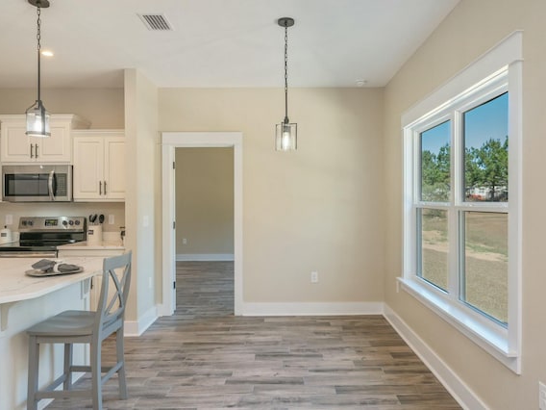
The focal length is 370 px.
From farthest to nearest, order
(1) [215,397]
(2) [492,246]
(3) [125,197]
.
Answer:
(3) [125,197], (1) [215,397], (2) [492,246]

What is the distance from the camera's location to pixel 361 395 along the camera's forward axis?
103 inches

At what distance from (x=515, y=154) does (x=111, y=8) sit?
111 inches

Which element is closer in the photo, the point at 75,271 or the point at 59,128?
the point at 75,271

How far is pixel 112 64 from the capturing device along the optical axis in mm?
3771

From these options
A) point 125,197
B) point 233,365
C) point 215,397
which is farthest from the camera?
point 125,197

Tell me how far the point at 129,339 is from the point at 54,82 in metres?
3.03

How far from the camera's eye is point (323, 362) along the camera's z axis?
3.16m

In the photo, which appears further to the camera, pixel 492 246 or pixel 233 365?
pixel 233 365

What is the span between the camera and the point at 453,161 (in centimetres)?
273

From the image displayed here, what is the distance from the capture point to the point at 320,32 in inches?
119

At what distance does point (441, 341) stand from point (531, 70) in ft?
6.60

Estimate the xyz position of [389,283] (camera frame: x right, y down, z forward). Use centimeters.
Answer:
(137, 92, 426)

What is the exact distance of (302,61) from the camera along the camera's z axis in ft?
11.9

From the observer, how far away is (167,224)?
4.51 m

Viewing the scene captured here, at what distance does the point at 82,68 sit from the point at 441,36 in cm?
348

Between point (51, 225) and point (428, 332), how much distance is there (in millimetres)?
4347

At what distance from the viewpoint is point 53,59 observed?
3.66 metres

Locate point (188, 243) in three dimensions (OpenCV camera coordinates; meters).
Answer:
(-1.95, 0.88, 8.59)

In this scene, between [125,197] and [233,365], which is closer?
[233,365]

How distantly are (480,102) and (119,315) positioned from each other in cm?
283

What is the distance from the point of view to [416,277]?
3603 mm

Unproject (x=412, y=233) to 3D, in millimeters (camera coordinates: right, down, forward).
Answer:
(1439, 291, 3722)
